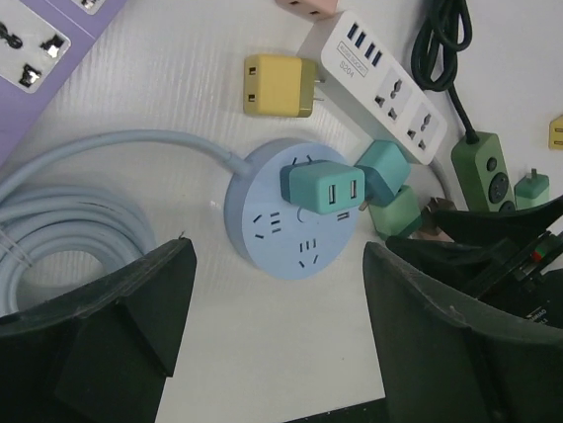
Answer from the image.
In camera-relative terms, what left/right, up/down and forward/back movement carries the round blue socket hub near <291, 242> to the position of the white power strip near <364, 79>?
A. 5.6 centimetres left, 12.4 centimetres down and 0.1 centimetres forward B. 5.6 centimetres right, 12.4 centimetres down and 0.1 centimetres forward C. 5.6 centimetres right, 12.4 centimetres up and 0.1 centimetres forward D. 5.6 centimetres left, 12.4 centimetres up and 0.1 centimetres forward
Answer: C
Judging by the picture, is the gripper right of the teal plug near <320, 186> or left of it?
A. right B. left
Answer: B
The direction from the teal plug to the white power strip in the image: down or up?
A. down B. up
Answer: B
